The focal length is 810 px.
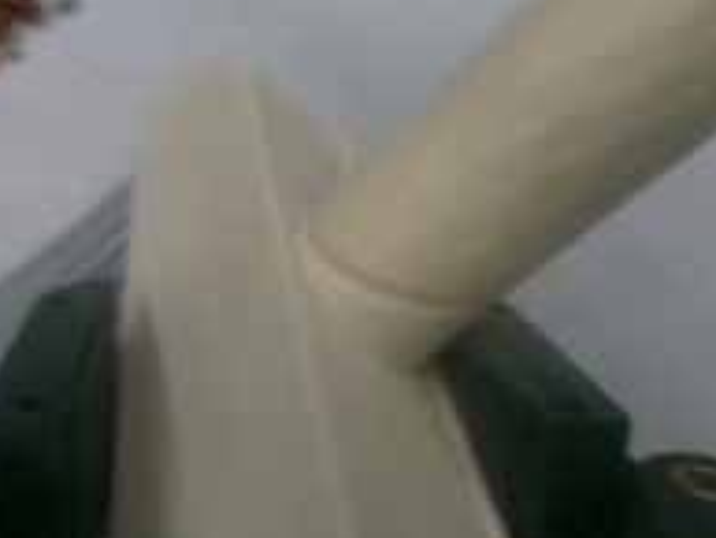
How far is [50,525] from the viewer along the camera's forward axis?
0.219ft

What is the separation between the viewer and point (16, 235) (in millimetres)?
173

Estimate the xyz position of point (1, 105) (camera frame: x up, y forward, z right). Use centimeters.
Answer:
(4.1, 18.9, -8.7)

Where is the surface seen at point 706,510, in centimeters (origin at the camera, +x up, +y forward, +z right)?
(-2.0, 7.1, 2.8)

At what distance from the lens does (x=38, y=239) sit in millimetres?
172

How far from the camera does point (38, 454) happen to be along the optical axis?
0.067 m

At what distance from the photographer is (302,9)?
198 millimetres

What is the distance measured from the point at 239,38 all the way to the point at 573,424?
145 millimetres

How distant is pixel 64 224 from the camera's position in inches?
6.84

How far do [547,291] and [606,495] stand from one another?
8.9 centimetres

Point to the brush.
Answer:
(309,491)

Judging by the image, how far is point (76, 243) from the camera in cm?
17.1

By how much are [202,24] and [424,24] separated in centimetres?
5.3

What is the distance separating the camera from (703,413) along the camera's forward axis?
155mm
